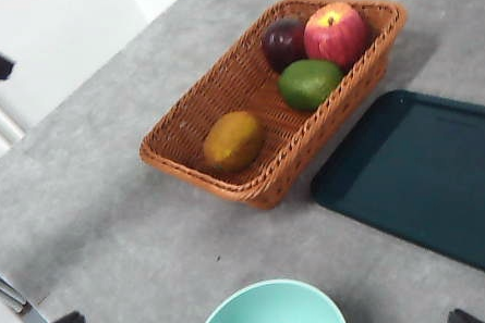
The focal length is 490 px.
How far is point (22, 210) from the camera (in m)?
0.66
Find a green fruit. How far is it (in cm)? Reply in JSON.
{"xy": [311, 82], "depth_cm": 50.6}
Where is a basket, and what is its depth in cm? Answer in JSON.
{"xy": [268, 182], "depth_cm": 44.1}
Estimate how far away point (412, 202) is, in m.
0.44
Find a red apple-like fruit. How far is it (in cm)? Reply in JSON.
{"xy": [336, 35], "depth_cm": 51.7}
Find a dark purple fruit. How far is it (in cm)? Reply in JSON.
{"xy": [285, 40], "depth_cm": 55.9}
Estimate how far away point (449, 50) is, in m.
0.55
